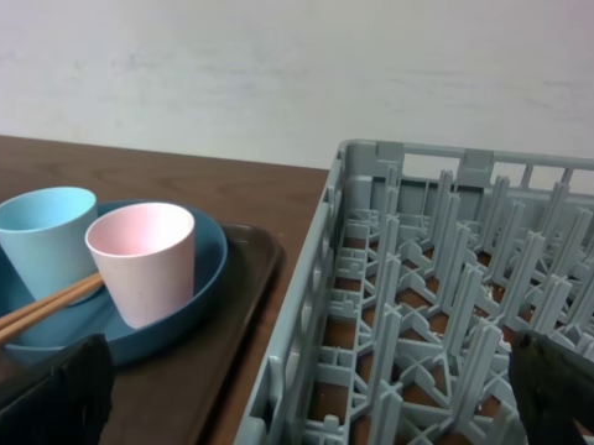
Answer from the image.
| Euclidean distance to the pale-pink cup at [141, 236] from fingertips | 26 cm |
| gripper approach offset of the light-blue cup at [37, 236] | 18 cm |
| the light-blue cup at [37, 236] left or right of hand | Left |
